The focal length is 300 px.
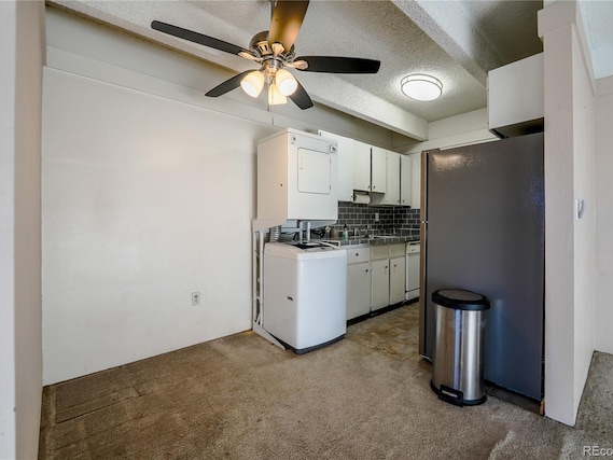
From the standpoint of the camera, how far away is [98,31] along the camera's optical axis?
2281 mm

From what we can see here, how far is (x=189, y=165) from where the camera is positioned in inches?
109

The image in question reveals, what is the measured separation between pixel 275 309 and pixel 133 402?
1283 mm

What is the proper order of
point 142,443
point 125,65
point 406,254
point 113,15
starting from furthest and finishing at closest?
point 406,254, point 125,65, point 113,15, point 142,443

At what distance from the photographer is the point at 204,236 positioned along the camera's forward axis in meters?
2.88

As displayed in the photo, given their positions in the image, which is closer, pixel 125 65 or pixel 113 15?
pixel 113 15

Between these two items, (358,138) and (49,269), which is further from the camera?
(358,138)

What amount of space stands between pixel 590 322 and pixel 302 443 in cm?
251

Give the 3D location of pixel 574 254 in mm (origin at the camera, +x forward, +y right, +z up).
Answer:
(1678, 1510, -141)

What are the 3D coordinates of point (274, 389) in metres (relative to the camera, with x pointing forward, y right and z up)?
(2.08, -0.22, -1.11)

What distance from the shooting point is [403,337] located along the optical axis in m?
2.98

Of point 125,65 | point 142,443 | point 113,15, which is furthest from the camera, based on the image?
point 125,65

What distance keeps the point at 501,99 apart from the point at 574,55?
461 mm

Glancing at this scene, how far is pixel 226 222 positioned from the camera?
3030 mm

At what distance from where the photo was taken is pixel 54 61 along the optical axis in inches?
83.4

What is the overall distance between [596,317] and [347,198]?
8.67ft

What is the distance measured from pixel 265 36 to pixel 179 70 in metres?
1.25

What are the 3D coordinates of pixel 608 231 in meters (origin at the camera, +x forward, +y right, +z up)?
(2.59, 2.62, -0.01)

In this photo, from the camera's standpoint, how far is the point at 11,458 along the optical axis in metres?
0.73

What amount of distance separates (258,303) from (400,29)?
2798 millimetres

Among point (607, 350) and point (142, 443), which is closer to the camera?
point (142, 443)

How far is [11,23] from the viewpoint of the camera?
2.42ft

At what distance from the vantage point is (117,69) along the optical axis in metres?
2.38
